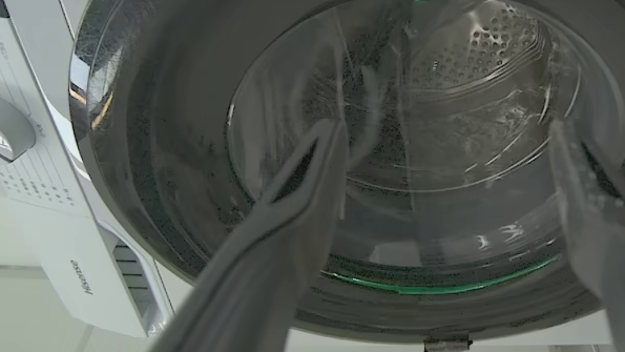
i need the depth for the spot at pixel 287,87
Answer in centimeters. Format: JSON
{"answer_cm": 40.0}
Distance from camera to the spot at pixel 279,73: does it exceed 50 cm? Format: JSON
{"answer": false}
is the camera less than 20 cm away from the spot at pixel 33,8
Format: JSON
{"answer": false}
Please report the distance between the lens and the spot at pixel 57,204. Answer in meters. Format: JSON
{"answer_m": 0.543}
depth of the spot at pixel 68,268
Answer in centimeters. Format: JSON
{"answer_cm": 61.4}
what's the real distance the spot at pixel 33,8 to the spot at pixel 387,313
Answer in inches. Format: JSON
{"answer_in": 15.1}
